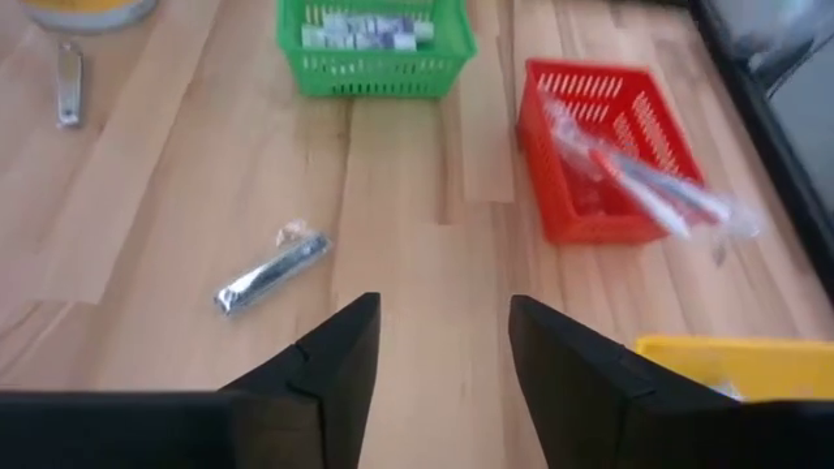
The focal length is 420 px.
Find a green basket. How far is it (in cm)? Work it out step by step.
Pixel: (398, 73)
Edge pixels: (283, 48), (476, 48)
Apparent size = 476 - 283 = 193 px
Physical size: about 14.7 cm
Depth = focal length * physical size / apparent size = 420 * 14.7 / 193 = 32.0 cm
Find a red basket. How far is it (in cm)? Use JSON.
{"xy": [609, 95], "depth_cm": 36.6}
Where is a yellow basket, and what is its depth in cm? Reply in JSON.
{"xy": [774, 370], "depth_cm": 26.1}
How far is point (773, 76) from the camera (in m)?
0.476
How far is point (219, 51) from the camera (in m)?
0.371
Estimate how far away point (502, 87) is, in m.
0.399
